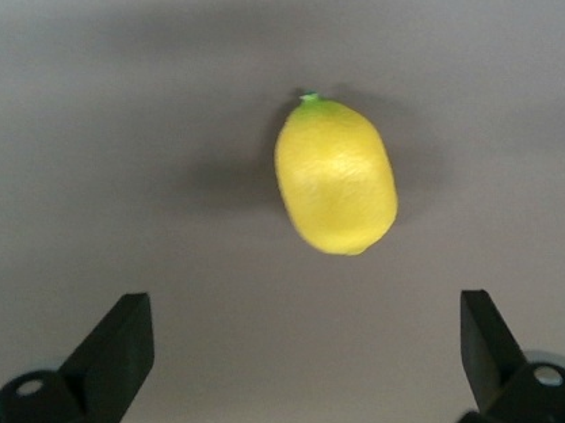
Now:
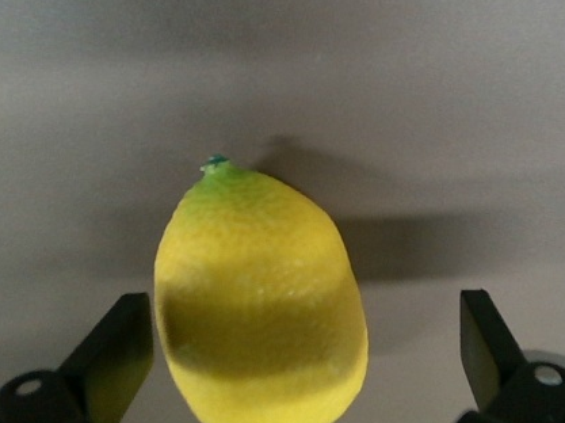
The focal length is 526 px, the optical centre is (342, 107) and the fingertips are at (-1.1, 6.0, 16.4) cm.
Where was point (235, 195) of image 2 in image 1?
[325, 108]
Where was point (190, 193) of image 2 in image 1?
[296, 110]
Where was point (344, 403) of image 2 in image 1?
[384, 229]
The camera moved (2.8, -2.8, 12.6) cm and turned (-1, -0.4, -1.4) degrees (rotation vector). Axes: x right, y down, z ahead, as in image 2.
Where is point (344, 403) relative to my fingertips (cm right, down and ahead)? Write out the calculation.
In image 1: (384, 229)
Lens distortion: small
Without the rotation = (384, 229) rotated by (1, 0.4, 1.4) degrees = (385, 220)
Shift in y = 220 - 403 = -183 px
Pixels from centre = 220 - 107 = 113 px
Depth = (focal length * move down - pixels from centre * move ahead) / shift = (526 * (-2.8) - 113 * 12.6) / (-183) = (-1472.8 - 1423.8) / (-183) = -2896.6 / (-183) = 15.8 cm
Right of the camera = (x - centre x) * depth / focal length = (344 - 342) * 15.8 / 526 = 0.1 cm
Down from the camera = (y - centre y) * depth / focal length = (403 - 107) * 15.8 / 526 = 8.9 cm
From the fingertips = (right, down, depth) - fingertips = (0.1, 8.9, 15.8) - (-1.1, 6.0, 16.4) = (1.2, 2.9, -0.6) cm
Is that point where the fingertips would close? no
